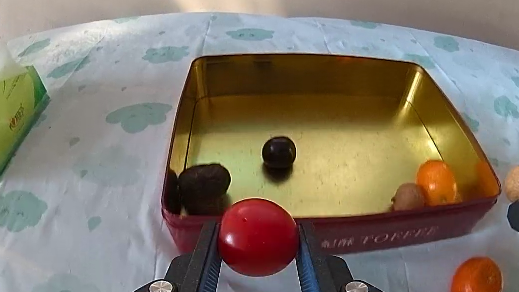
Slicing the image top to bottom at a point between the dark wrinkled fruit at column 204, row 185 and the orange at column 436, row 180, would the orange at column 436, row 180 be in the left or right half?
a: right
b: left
a
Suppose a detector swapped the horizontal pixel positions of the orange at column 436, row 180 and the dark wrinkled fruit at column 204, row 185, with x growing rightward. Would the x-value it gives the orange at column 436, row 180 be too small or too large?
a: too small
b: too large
a
